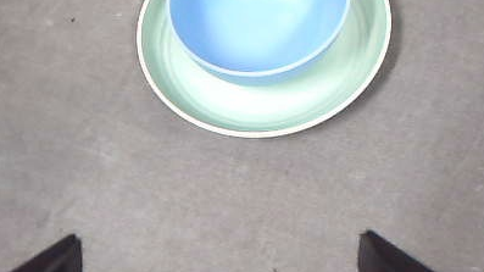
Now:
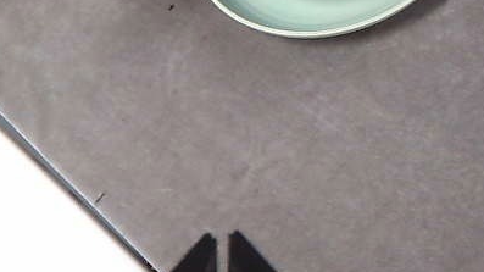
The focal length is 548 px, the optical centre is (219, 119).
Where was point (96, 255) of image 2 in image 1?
out of view
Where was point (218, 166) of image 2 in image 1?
[23, 220]
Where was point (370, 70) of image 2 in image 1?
[133, 107]
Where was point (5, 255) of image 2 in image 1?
out of view
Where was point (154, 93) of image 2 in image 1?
out of view
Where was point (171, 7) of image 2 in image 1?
out of view
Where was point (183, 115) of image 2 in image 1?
out of view
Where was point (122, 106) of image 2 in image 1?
out of view
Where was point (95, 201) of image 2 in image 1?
out of view
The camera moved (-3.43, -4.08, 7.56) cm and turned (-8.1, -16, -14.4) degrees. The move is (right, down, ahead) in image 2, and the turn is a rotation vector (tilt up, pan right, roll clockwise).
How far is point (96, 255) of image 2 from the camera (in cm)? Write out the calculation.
Match in image 1: out of view, so can't triangulate
Depth by eye ≈ 37.6 cm
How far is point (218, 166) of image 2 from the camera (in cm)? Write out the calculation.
Match in image 1: (23, 220)
Lens distortion: small
With the camera's turn undone = (23, 220) rotated by (8.1, 16, 14.4) degrees = (176, 108)
Parallax in y = 108 - 166 = -58 px
Pixels from centre = 108 - 119 = -11 px
Depth = (focal length · move down - pixels from centre · move ahead) / parallax = (548 · (-4.08) - (-11) · 7.56) / (-58) = (-2235.84 - (-83.16)) / (-58) = -2152.68 / (-58) = 37.1 cm
